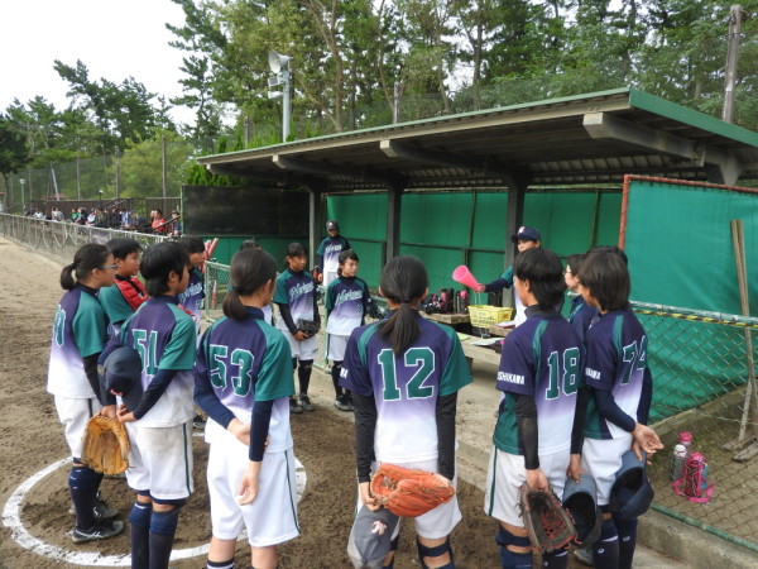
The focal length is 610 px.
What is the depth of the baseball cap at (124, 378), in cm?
252.0
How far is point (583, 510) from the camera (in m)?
2.360
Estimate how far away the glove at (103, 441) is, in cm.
262.0
